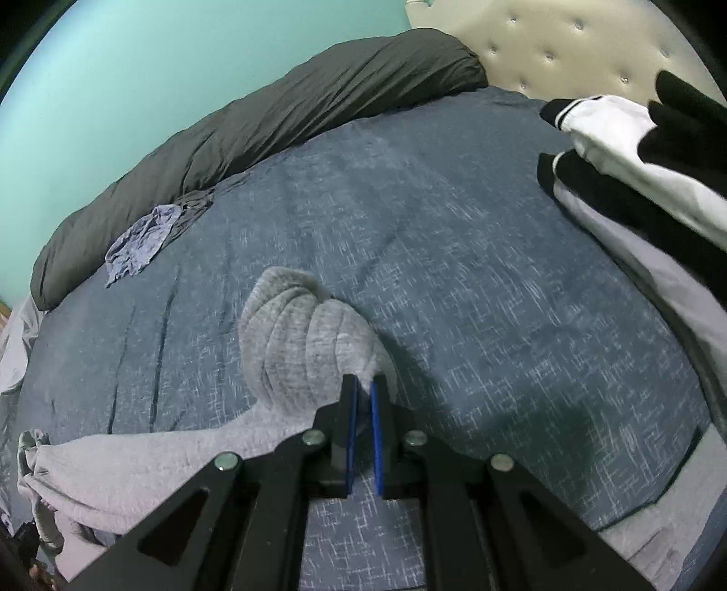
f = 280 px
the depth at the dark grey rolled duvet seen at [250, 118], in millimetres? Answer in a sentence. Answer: Looking through the camera, the dark grey rolled duvet seen at [250, 118] is about 534 mm away.
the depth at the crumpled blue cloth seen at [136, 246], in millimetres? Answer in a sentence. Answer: Looking through the camera, the crumpled blue cloth seen at [136, 246] is about 509 mm away.
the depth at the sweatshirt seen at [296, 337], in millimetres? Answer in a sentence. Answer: Looking through the camera, the sweatshirt seen at [296, 337] is about 154 mm away.
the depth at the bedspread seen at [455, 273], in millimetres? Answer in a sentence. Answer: Looking through the camera, the bedspread seen at [455, 273] is about 235 mm away.
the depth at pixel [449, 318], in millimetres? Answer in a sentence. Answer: Looking through the camera, pixel [449, 318] is about 211 mm away.
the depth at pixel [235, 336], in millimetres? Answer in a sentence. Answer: Looking through the camera, pixel [235, 336] is about 260 mm away.
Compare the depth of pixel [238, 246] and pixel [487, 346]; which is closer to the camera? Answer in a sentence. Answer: Checking pixel [238, 246] against pixel [487, 346], the one with less depth is pixel [487, 346].
